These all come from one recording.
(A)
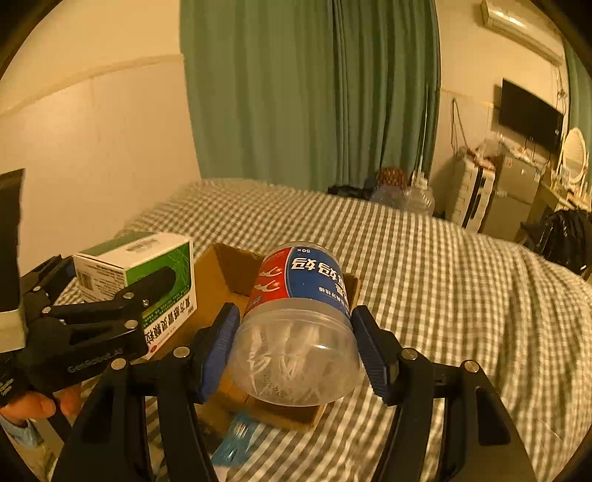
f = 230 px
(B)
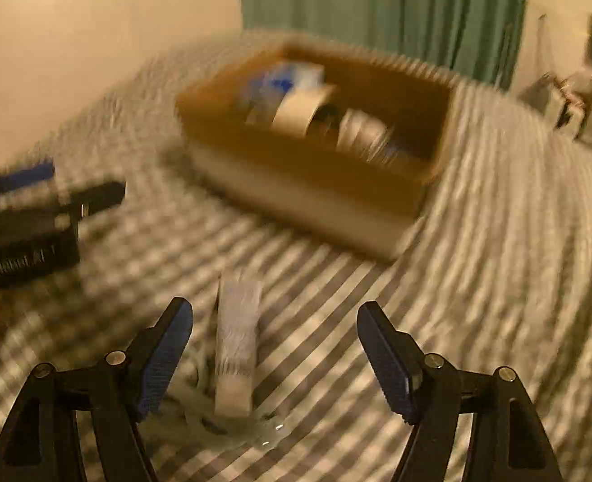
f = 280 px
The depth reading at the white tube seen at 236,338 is 171 mm.
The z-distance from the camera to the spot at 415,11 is 1324 mm.
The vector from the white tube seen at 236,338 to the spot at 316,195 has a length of 106 mm.
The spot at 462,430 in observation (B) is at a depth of 124 mm.
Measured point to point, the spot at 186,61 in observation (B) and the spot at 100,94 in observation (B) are 220 mm apart.
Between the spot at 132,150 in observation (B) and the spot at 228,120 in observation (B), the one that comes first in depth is the spot at 228,120 in observation (B).
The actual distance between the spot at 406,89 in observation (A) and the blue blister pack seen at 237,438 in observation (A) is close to 2276 mm.
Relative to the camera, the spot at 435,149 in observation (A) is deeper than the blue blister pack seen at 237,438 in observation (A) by 1366 mm.
